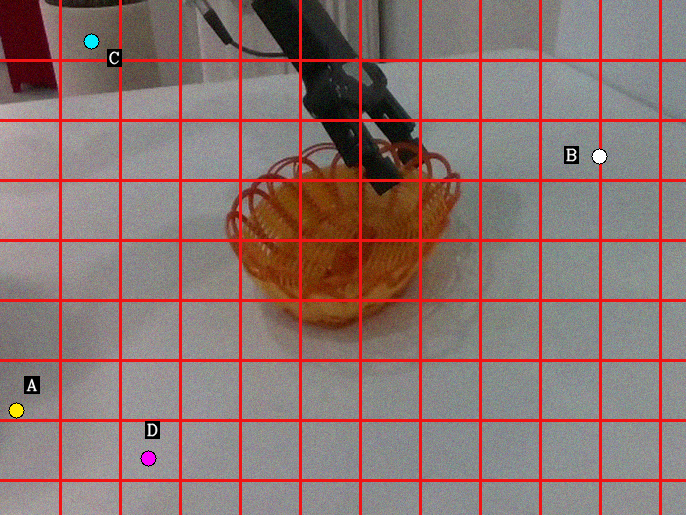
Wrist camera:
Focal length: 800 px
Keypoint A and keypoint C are 74 inches apart.
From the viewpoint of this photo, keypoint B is 25 inches away.
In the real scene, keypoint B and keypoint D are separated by 17 inches, point to point.
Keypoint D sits 14 inches from the camera.
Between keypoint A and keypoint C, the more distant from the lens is keypoint C.
